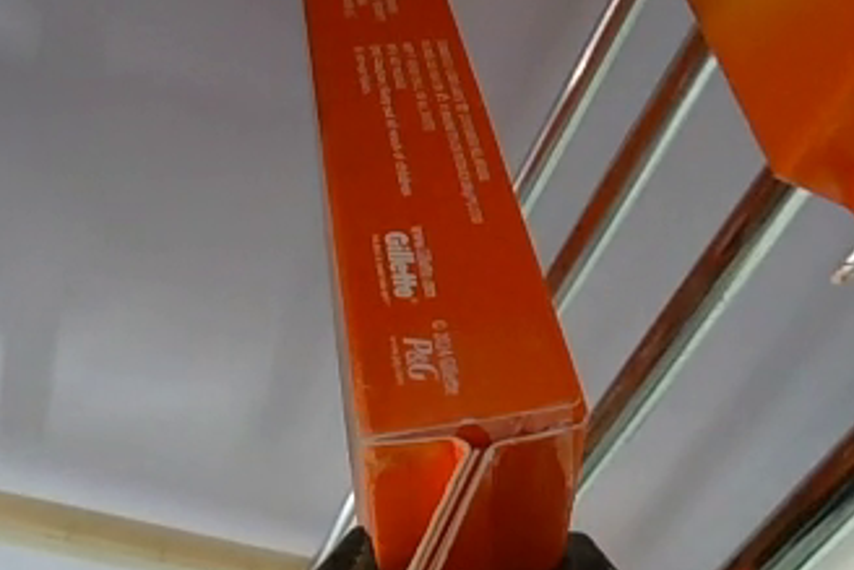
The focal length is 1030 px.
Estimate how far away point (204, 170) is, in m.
0.311
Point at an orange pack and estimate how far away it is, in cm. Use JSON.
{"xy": [415, 178], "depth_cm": 13.6}
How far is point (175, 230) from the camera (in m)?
0.326
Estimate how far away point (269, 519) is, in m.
0.423
